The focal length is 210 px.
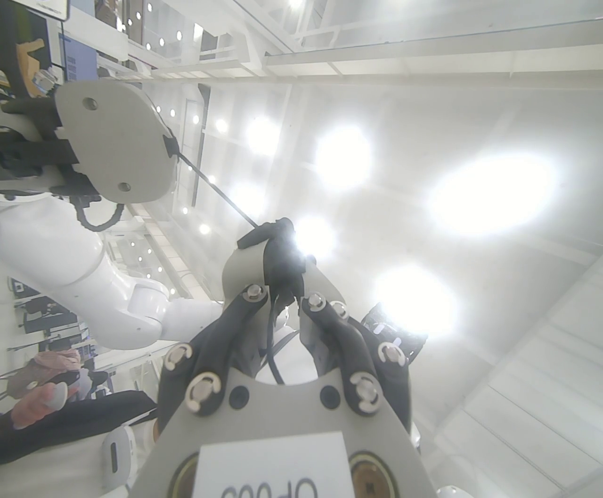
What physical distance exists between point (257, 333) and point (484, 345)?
5.264 meters

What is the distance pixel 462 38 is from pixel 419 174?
5.556ft

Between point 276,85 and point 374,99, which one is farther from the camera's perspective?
point 276,85

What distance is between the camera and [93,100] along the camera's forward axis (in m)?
0.100

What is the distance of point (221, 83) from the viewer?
551.7 centimetres

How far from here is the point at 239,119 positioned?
17.468 feet

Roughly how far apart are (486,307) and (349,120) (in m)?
4.163

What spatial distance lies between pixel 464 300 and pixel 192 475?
487.1 centimetres

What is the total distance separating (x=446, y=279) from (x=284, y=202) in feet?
11.650

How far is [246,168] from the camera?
5299 millimetres

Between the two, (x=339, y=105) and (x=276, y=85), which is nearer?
(x=339, y=105)

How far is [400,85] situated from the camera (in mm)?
3622

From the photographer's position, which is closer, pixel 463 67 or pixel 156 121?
pixel 156 121

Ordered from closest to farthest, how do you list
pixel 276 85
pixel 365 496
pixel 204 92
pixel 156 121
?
1. pixel 365 496
2. pixel 156 121
3. pixel 276 85
4. pixel 204 92

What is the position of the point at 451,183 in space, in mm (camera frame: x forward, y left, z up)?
(3348, -2572, 1014)

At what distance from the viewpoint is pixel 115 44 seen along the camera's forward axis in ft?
14.942

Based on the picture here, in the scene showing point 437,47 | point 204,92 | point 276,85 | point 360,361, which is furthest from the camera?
point 204,92

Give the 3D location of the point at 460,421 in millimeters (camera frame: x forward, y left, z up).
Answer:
(3891, -3156, -3216)

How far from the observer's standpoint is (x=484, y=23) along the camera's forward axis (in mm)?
2602

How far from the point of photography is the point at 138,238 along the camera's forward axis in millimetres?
6301

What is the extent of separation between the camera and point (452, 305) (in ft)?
12.472

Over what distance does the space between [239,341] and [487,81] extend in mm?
4649

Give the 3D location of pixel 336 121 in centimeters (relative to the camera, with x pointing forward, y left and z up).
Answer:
(426.5, -94.5, 255.3)
